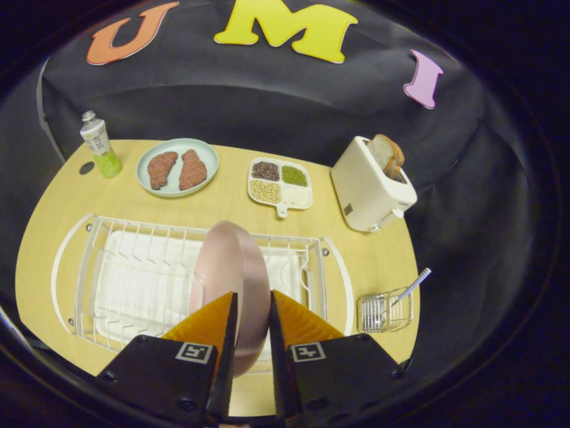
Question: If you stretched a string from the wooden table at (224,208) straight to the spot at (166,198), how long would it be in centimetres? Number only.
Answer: 13.7

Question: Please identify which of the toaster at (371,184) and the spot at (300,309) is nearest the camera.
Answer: spot at (300,309)

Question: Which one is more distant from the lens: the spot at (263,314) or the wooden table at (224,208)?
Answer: wooden table at (224,208)

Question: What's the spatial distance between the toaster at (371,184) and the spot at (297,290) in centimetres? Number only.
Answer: 28.5

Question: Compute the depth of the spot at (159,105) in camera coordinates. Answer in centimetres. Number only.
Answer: 37.7

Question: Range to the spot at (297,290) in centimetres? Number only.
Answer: 33.9

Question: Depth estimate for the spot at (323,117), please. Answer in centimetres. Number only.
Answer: 50.3

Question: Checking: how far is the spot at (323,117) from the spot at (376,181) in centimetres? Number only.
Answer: 30.1

